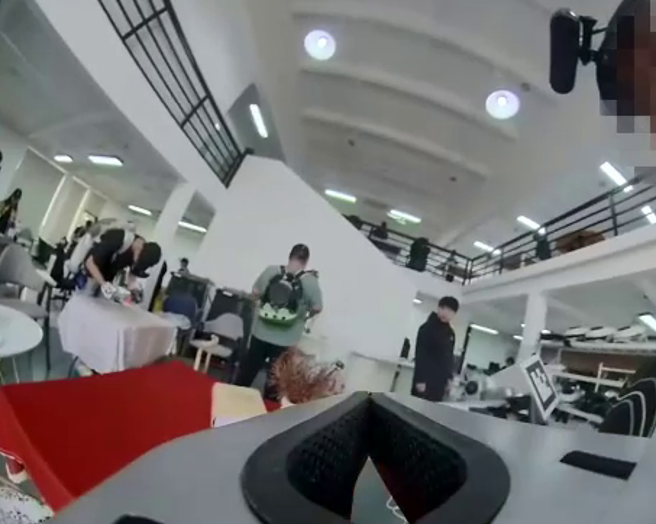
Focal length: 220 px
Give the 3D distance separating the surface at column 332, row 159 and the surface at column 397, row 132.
Around 2.43 m.
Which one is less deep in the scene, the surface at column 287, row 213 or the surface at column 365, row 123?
The surface at column 287, row 213.
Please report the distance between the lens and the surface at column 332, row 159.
Around 6.74 m.
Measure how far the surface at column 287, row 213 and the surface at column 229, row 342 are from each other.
Around 2.37 m.
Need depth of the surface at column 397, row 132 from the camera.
Around 4.85 m.
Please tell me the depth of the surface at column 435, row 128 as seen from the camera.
Around 4.25 m.
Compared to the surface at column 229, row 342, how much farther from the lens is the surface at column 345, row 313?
Around 1.06 m.
